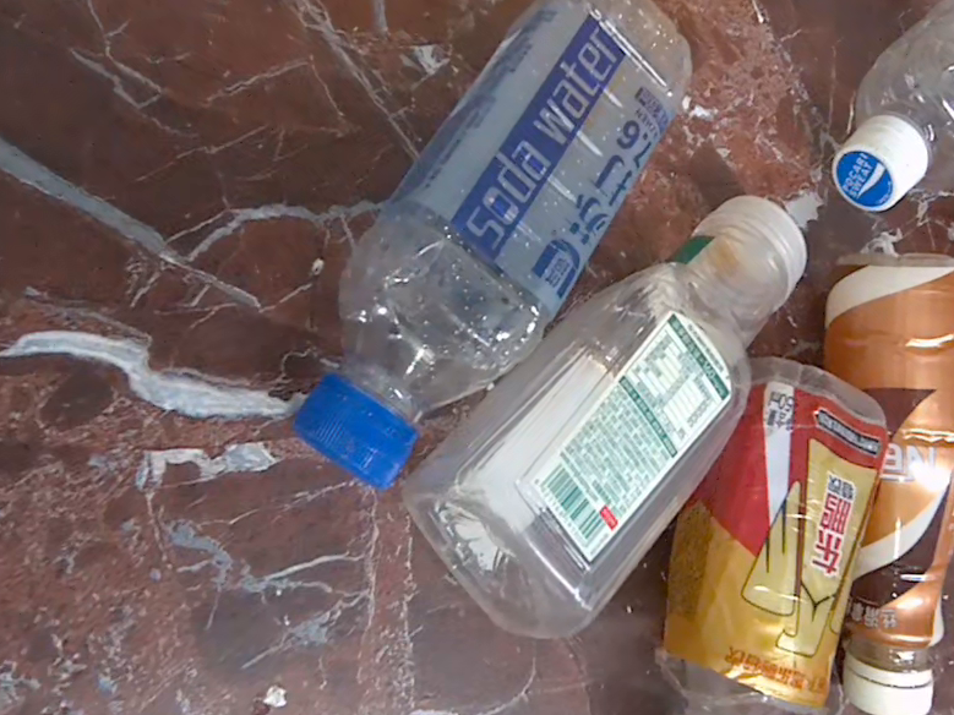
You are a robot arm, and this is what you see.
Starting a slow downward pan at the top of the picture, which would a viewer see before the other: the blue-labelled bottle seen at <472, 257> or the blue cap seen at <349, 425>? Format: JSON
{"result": "the blue-labelled bottle"}
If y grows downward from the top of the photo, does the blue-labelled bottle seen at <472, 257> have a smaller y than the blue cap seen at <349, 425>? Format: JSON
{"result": "yes"}
